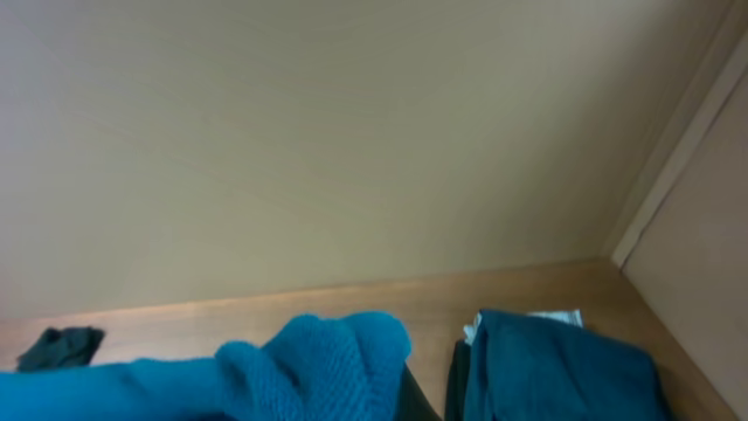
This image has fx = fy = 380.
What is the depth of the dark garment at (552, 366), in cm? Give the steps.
True span ≈ 26.3 cm
Endpoints: (470, 366), (653, 366)
Span in pixels = 653 - 470 = 183 px
Distance from the camera = focal length * true span / span in pixels = 380 * 26.3 / 183 = 54.6 cm
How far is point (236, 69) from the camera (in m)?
0.529
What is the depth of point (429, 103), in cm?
57.7
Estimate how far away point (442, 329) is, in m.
0.735
